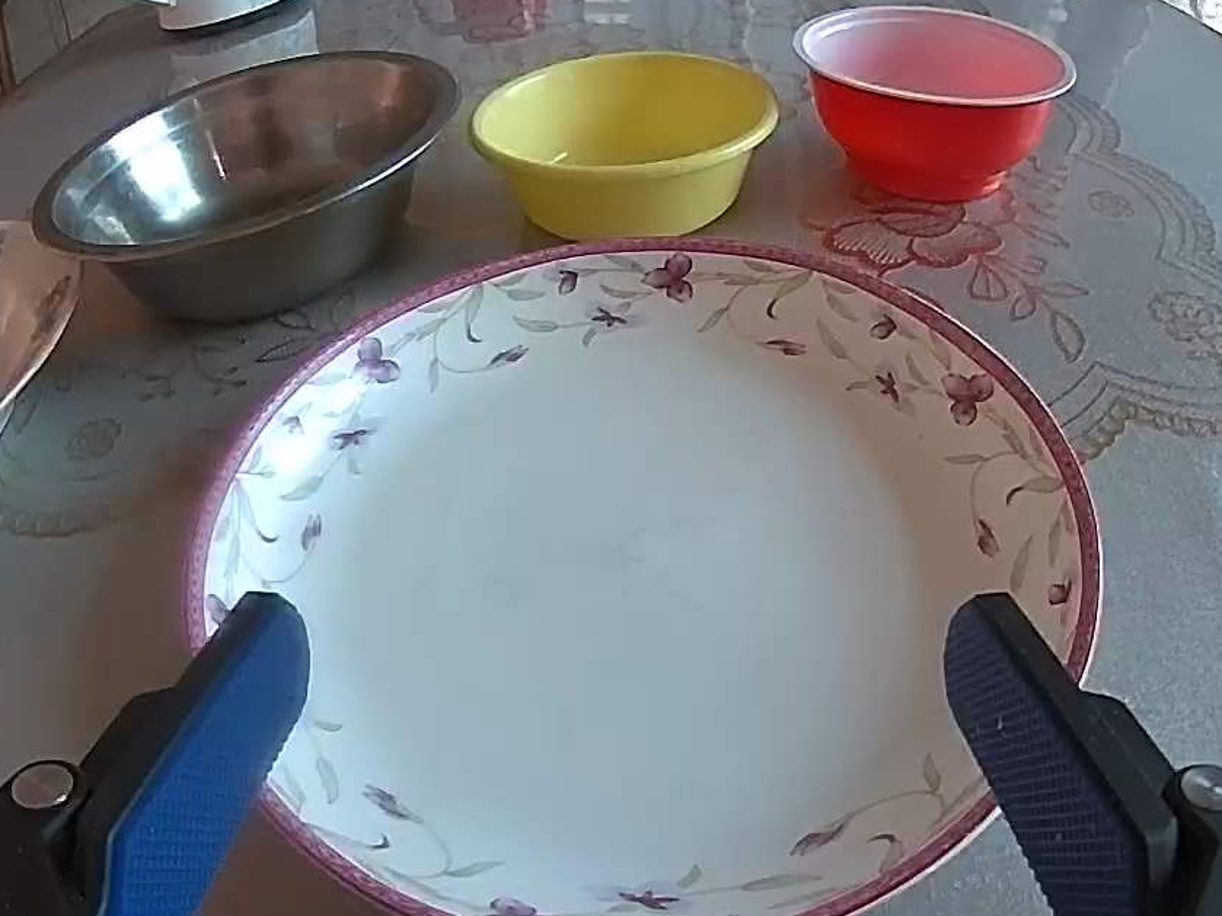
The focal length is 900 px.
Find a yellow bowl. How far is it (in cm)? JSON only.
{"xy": [625, 140], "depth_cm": 37.3}
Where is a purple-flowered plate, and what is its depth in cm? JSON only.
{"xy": [645, 581], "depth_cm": 20.7}
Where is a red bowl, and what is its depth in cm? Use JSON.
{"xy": [928, 117], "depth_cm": 30.5}
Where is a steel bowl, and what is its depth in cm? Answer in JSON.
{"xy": [246, 175], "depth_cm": 36.0}
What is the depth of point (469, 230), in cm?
34.7
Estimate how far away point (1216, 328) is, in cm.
26.6
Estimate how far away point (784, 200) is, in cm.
34.9
